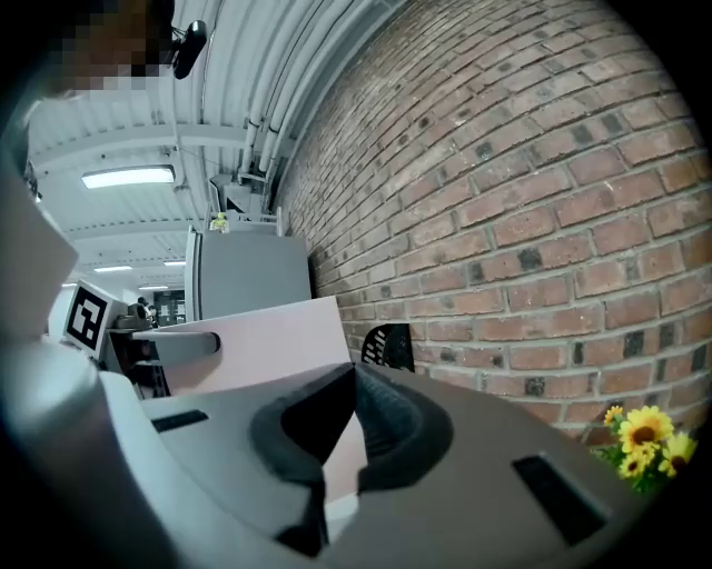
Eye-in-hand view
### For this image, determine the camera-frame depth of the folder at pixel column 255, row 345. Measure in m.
About 0.173 m.

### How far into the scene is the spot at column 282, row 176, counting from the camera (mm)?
Estimated at 1620 mm.

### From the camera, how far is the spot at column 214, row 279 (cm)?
About 55.4 cm from the camera.

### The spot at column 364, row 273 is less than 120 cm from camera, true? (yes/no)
Yes.

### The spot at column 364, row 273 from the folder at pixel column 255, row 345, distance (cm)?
Just about 43.9 cm.

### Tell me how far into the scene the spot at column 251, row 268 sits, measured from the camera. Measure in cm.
Its depth is about 65.3 cm.

